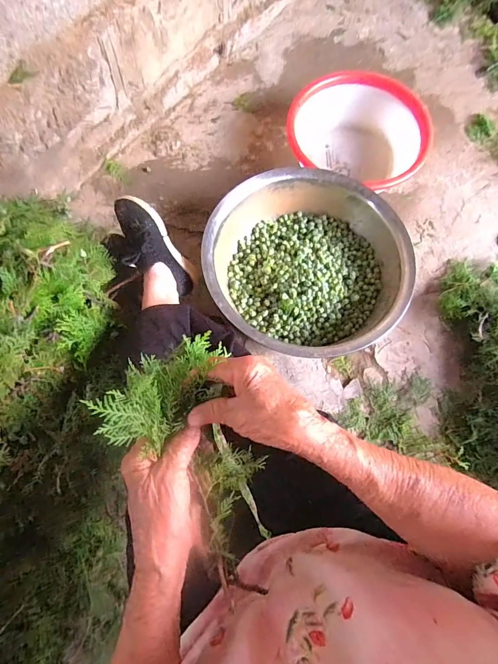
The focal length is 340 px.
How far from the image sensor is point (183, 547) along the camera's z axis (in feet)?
0.900

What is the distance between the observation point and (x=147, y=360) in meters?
0.334

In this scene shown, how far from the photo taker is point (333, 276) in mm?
809

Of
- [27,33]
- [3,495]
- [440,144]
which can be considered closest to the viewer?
[3,495]

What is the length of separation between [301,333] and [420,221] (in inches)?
19.33

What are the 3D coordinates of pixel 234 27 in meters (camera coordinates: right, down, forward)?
(-0.045, -0.935, 1.058)

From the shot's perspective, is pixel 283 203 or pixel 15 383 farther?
pixel 283 203

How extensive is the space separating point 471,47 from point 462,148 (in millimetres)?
404

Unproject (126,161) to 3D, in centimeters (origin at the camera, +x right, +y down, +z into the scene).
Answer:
(-33.6, -46.9, 95.1)

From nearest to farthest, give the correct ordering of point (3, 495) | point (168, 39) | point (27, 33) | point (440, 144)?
point (3, 495), point (27, 33), point (168, 39), point (440, 144)

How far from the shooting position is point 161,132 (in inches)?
38.98

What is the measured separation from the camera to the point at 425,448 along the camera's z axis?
2.458ft

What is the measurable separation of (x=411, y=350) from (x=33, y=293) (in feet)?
2.696

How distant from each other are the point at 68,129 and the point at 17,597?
3.194 feet

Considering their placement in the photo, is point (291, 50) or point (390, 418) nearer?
point (390, 418)

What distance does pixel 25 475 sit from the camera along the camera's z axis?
24.42 inches

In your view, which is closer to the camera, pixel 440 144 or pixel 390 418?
pixel 390 418

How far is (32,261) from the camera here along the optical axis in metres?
0.606

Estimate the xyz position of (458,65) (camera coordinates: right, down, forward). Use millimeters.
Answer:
(669, -850, 1100)

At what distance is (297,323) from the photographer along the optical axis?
79.2 cm

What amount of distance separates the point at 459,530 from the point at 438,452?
545 millimetres

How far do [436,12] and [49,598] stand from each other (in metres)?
1.939

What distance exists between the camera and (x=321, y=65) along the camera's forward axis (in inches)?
43.57
